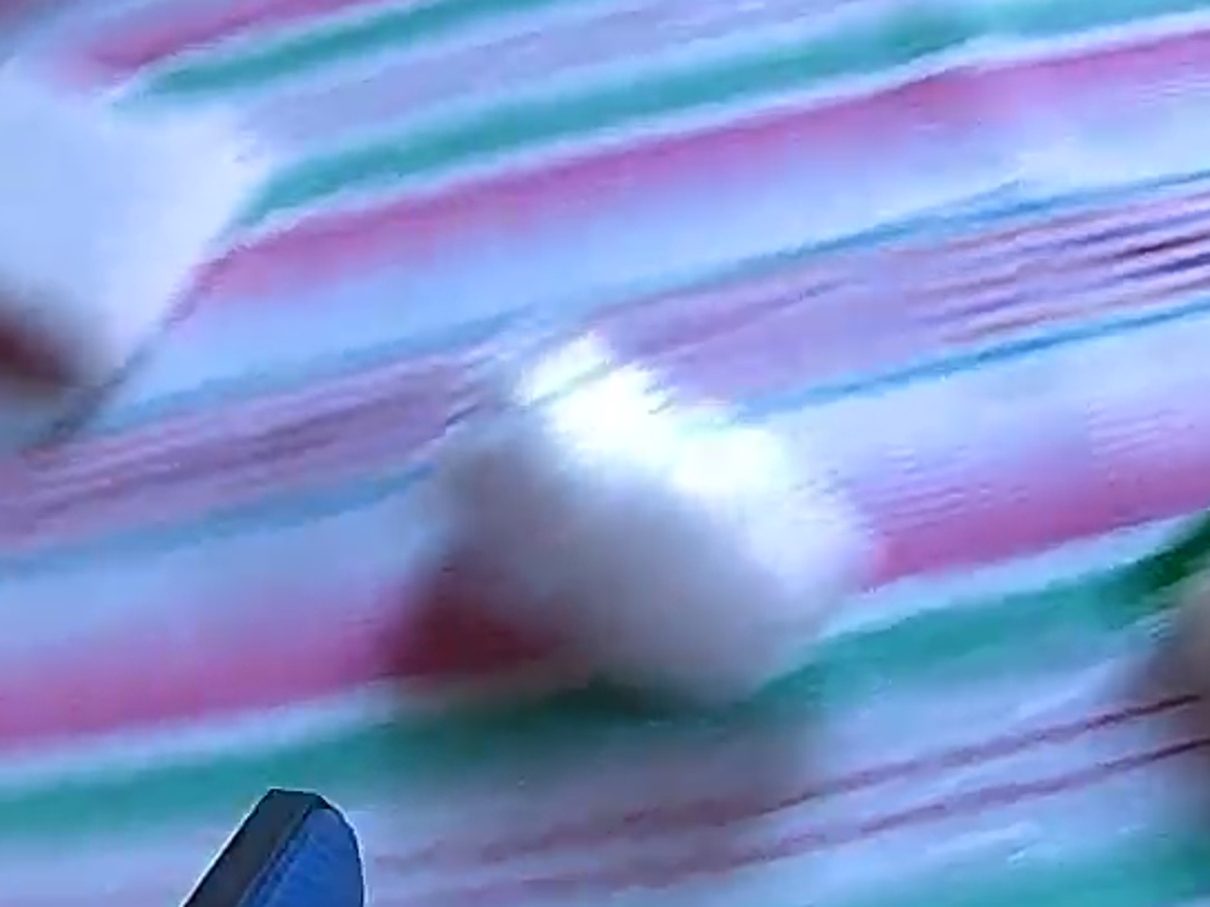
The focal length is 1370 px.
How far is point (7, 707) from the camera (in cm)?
22.6
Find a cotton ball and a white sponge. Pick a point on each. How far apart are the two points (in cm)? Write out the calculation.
Cotton ball: pixel (651, 533), depth ≈ 19.8 cm
White sponge: pixel (59, 206), depth ≈ 26.7 cm
Gap across the image ≈ 15.6 cm
Depth gap = 26.7 - 19.8 = 6.9 cm
Total distance = √(gap across the image² + depth gap²) = √(15.6² + 6.9²) = 17.1 cm
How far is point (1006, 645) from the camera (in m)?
0.217
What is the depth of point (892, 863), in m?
0.200
